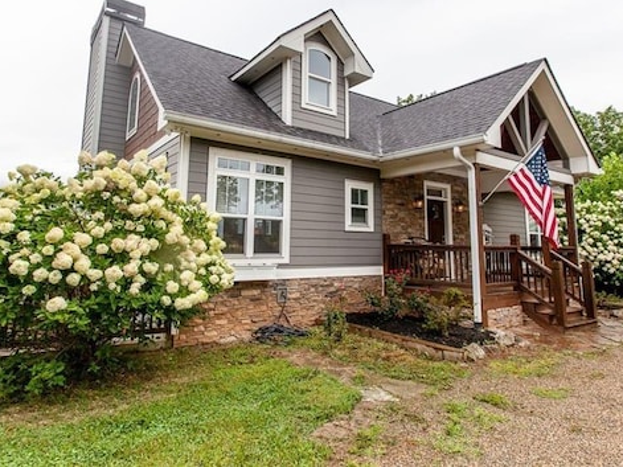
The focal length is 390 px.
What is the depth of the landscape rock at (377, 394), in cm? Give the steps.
Edge pixels: (362, 399), (398, 399)
Physical size: about 39.2 cm
Size in the image = 398 - 362 = 36 px
Depth = focal length * physical size / size in the image = 390 * 39.2 / 36 = 424.7 cm
